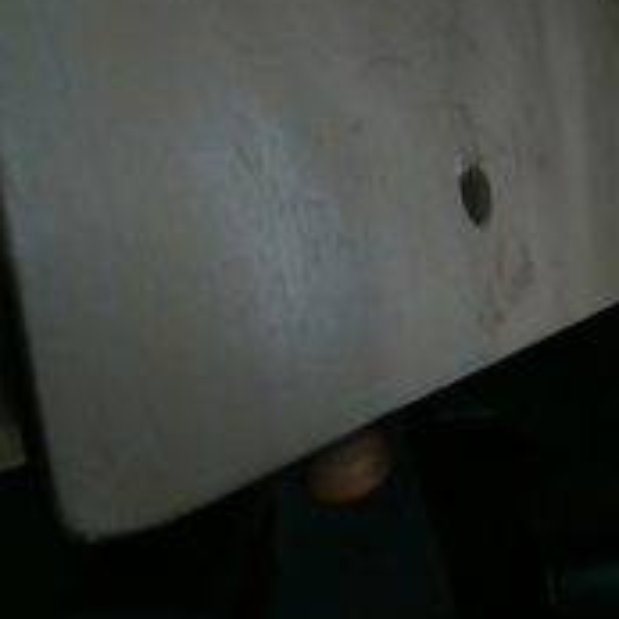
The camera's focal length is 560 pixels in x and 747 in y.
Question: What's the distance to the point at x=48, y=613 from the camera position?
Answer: 14.1 cm

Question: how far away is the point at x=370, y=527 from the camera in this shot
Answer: 19.7 cm

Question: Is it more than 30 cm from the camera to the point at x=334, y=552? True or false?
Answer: False

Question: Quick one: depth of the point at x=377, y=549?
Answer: 19.8 cm

